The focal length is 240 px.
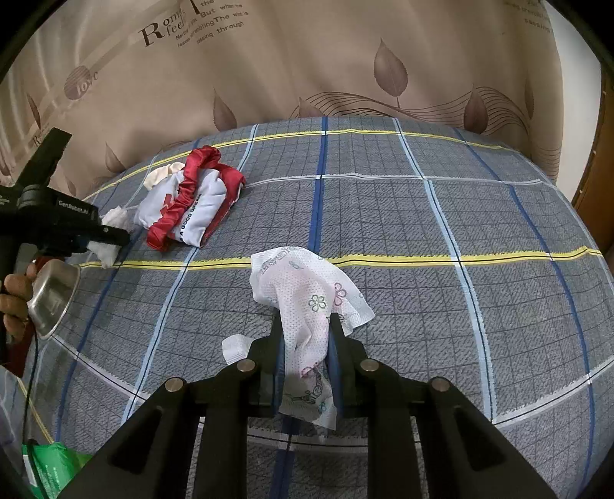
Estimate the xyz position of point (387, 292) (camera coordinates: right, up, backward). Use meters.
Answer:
(0.049, -0.019, -0.135)

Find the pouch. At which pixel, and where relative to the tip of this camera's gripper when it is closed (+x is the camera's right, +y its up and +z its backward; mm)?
(192, 204), offset (-106, 89, -67)

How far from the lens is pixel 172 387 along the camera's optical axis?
0.062m

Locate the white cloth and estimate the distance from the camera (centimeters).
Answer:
[108,250], 19.1 centimeters

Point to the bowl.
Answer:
(52,296)

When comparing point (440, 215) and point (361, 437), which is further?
point (440, 215)

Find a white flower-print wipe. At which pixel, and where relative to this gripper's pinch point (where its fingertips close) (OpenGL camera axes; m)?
(307, 292), offset (-0.001, 0.022, 0.022)

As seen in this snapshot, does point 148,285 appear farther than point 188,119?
No

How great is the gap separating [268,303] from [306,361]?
36mm

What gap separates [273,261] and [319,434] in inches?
3.52

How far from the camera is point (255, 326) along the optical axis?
13.5 cm

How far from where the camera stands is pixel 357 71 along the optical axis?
0.251 metres

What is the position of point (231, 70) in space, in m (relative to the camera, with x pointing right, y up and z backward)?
(-0.109, 0.278, -0.249)

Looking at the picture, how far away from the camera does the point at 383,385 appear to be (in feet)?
0.217

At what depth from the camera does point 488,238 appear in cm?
14.5

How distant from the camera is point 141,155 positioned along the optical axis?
0.351 meters

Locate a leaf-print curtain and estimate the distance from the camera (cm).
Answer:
(307, 58), 23.9 cm

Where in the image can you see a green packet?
(50, 468)

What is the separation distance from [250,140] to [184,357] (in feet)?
0.954

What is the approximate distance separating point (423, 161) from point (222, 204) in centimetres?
22.0

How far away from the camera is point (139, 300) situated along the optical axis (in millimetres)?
160

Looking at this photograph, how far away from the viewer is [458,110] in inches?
10.36

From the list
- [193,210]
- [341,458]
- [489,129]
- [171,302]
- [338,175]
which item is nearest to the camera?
[341,458]
